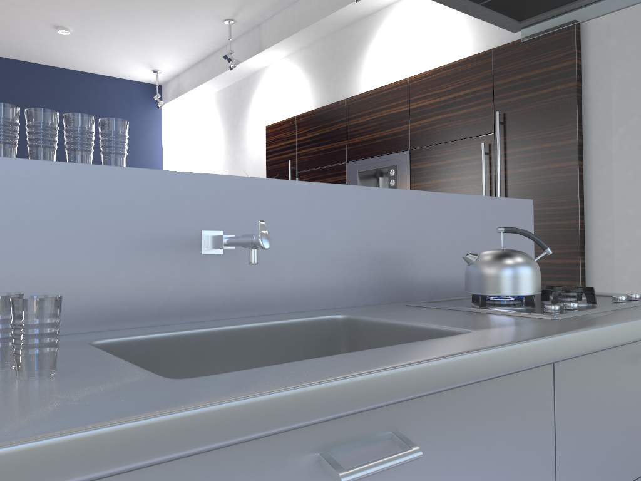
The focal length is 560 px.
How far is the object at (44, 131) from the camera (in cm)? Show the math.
Edge pixels: (42, 108), (39, 159)
Actual size ≈ 11.8 cm
Size in the image = √((42 − 39)² + (159 − 108)²) = 51 px
Depth = focal length × actual size / size in the image = 560 × 11.8 / 51 = 129.6 cm
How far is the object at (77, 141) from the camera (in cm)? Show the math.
Edge pixels: (79, 113), (78, 163)
Actual size ≈ 11.9 cm
Size in the image = √((79 − 78)² + (163 − 113)²) = 50 px
Depth = focal length × actual size / size in the image = 560 × 11.9 / 50 = 133.3 cm
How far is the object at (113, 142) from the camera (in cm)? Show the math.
Edge pixels: (114, 117), (111, 165)
Actual size ≈ 11.9 cm
Size in the image = √((114 − 111)² + (165 − 117)²) = 48 px
Depth = focal length × actual size / size in the image = 560 × 11.9 / 48 = 138.8 cm
